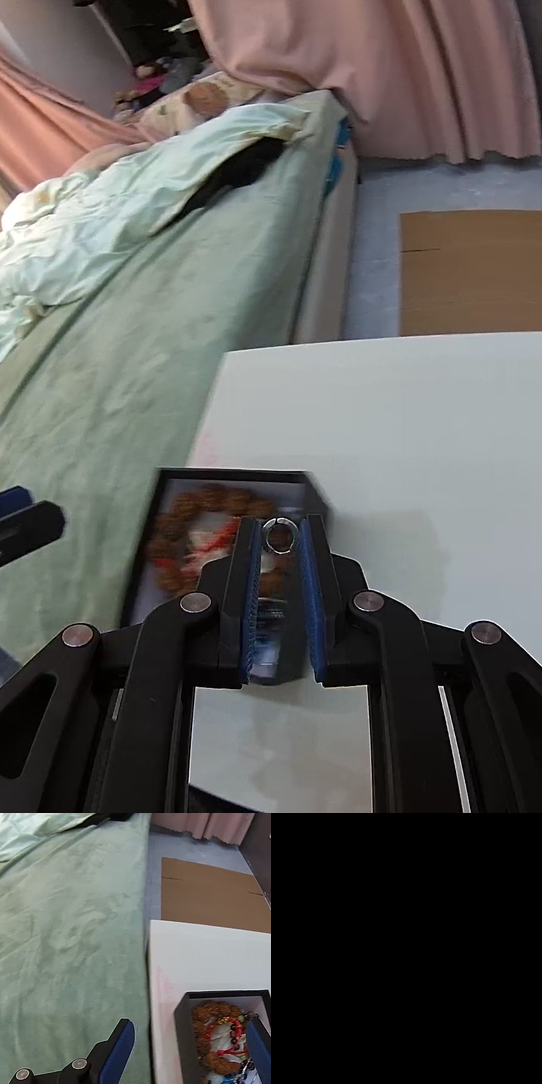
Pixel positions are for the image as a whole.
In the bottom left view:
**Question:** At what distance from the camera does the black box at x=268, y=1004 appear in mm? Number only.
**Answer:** 195

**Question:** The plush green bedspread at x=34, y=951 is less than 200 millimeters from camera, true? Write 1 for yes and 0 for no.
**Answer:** 0

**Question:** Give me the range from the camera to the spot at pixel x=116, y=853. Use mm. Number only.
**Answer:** 464

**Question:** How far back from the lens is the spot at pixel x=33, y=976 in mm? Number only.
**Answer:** 261

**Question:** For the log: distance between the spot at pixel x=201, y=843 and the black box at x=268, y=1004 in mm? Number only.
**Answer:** 1611

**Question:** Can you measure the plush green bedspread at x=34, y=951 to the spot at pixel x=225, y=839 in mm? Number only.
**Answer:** 1667

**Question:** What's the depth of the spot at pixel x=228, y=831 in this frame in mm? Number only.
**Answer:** 1353

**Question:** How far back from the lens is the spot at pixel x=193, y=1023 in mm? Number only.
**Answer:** 181

